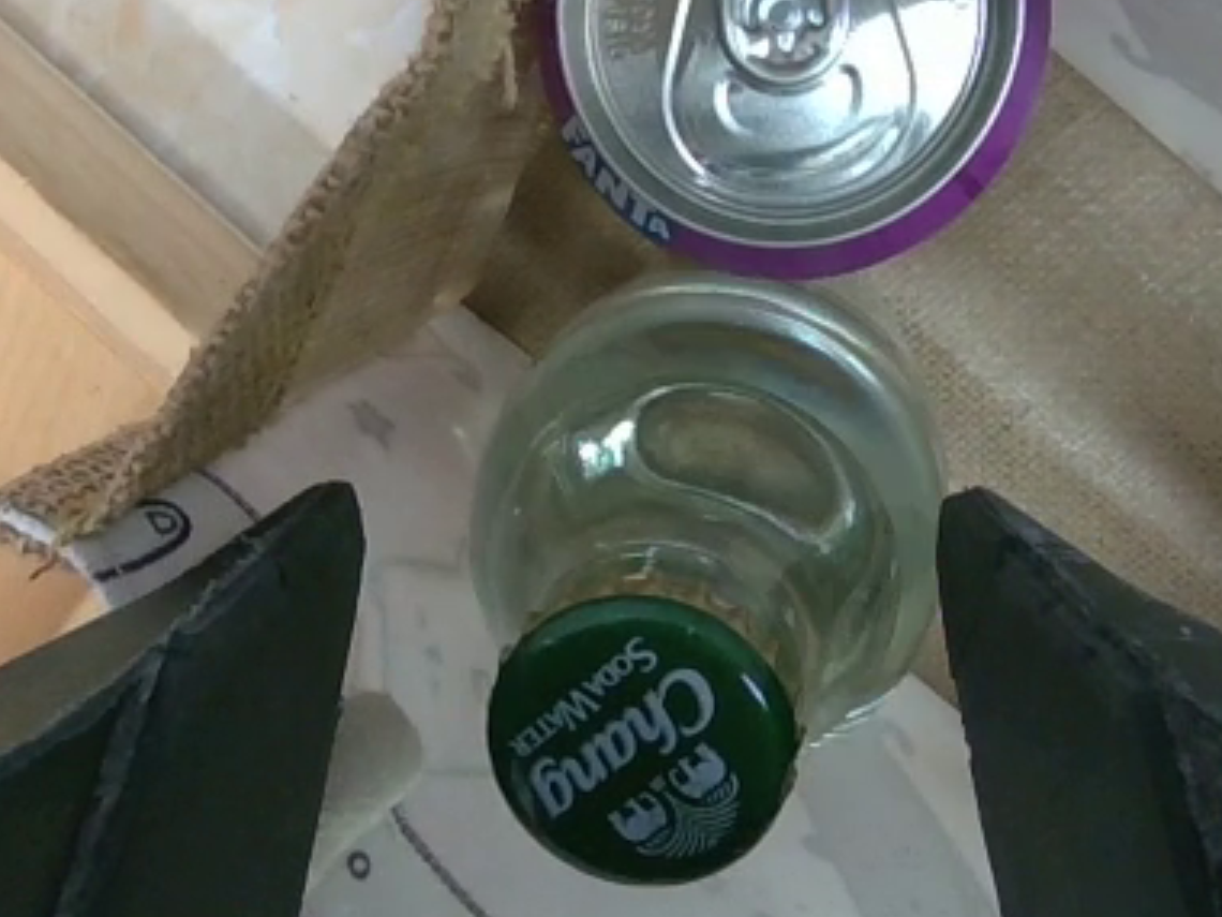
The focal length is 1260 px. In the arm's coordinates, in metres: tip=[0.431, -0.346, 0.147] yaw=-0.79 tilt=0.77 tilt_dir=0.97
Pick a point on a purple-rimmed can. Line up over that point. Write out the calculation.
Purple-rimmed can: at (802, 37)
Where the gripper would land: (651, 523)
Offset right in the image ~ 0.017 m
Offset up in the image ~ 0.057 m
Image right, in the arm's axes = (cos(yaw), sin(yaw)) = (cos(-0.79), sin(-0.79)) = (0.704, -0.710)
Image up, in the arm's axes = (-sin(yaw), cos(yaw)) = (0.710, 0.704)
Move = offset right * image right + offset up * image up = 0.017 * (0.704, -0.710) + 0.057 * (0.710, 0.704) = (0.052, 0.028) m
Target = tip + move = (0.431, -0.346) + (0.052, 0.028) = (0.483, -0.318) m
Distance to move = sqrt(0.052**2 + 0.028**2) = 0.059 m
Lined up before the move (within 0.02 m)? 0.059 >= 0.02, so no
